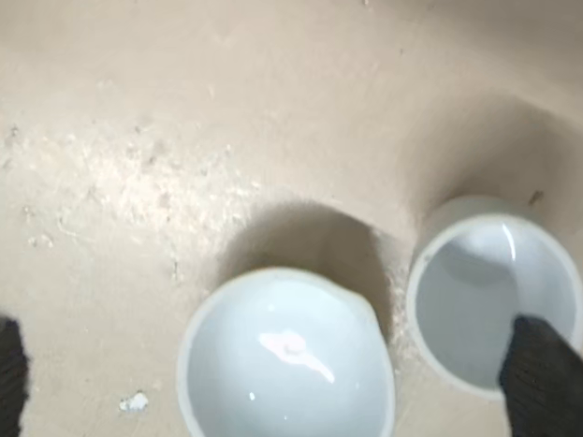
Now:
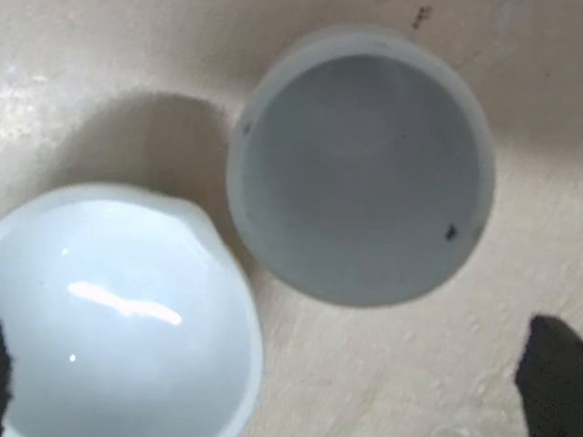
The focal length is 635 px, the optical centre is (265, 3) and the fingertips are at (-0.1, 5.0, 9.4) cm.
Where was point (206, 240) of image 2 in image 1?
[368, 328]
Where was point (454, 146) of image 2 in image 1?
[558, 301]
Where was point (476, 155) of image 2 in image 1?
[575, 309]
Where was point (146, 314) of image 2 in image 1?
[311, 374]
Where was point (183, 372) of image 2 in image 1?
[328, 424]
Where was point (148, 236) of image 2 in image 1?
[326, 315]
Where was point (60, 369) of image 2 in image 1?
[242, 401]
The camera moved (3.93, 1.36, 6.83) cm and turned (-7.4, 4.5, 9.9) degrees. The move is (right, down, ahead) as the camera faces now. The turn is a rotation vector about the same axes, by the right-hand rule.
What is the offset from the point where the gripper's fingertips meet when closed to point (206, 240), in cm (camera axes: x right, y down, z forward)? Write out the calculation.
In image 1: (368, 328)
Lens distortion: small
With the camera's turn undone = (368, 328) rotated by (7.4, -4.5, -9.9) degrees = (357, 211)
Disparity in x = 357 - 206 = 151 px
Pixels from centre = 357 - 265 = 92 px
Depth = (focal length × move right - pixels from centre × move ahead) / disparity = (635 × 3.93 - 92 × 6.83) / 151 = (2495.55 - 628.36) / 151 = 1867.19 / 151 = 12.4 cm
Right of the camera ≈ -1.2 cm
Down from the camera ≈ 4.3 cm
From the fingertips = (right, down, depth) - fingertips = (-1.2, 4.3, 12.4) - (-0.1, 5.0, 9.4) = (-1.1, -0.7, 3.0) cm
Would the fingertips close on that exact spot? no
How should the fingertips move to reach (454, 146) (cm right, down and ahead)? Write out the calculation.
In image 1: (558, 301)
Lens distortion: small
With the camera's turn undone = (558, 301) rotated by (7.4, -4.5, -9.9) degrees = (524, 153)
Disparity in x = 524 - 454 = 70 px
Pixels from centre = 524 - 265 = 259 px
Depth = (focal length × move right - pixels from centre × move ahead) / disparity = (635 × 3.93 - 259 × 6.83) / 70 = (2495.55 - 1768.97) / 70 = 726.58 / 70 = 10.4 cm
Right of the camera = (x - centre x) × depth / focal length = (454 - 265) × 10.4 / 635 = 3.1 cm
Down from the camera = (y - centre y) × depth / focal length = (146 - 3) × 10.4 / 635 = 2.3 cm
From the fingertips = (right, down, depth) - fingertips = (3.1, 2.3, 10.4) - (-0.1, 5.0, 9.4) = (3.2, -2.7, 1.0) cm
Would the fingertips close on that exact spot? no
